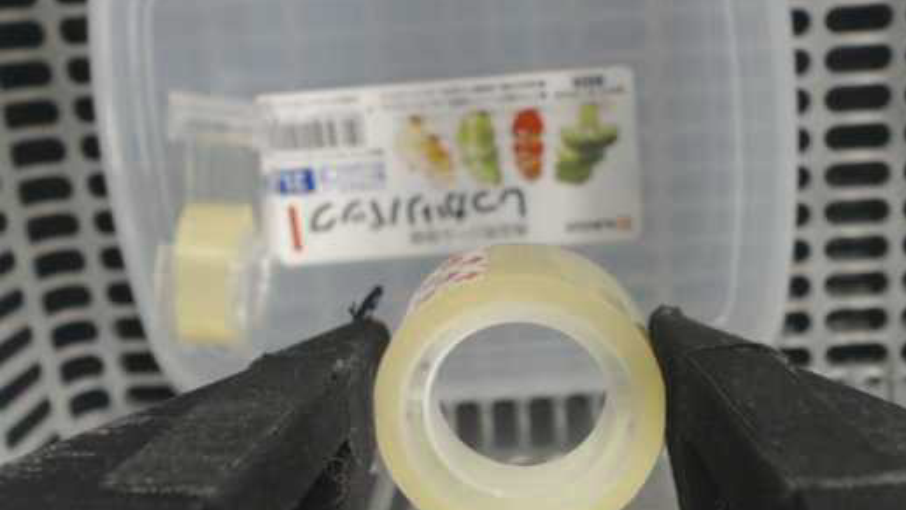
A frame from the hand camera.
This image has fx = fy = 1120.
> Please estimate the real-world length of the tape near 216,230, taking its longest visible dimension.
About 1.6 inches.
> teleop here, will the tape near 216,230 fit between the pads at 2 inches open?
Yes.
> In this picture, how far from the camera is the tape near 216,230?
About 12.7 inches.
